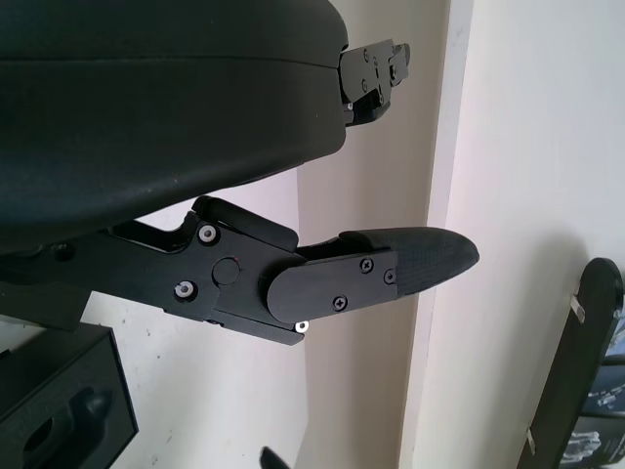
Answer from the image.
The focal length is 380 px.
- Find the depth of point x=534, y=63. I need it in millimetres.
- 450 millimeters
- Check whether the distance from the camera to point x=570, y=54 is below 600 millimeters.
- yep
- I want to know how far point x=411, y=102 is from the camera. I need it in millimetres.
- 512 millimeters
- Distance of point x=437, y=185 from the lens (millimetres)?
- 493 millimeters
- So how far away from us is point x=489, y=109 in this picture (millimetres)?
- 481 millimeters
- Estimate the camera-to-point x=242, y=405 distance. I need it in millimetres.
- 511 millimeters
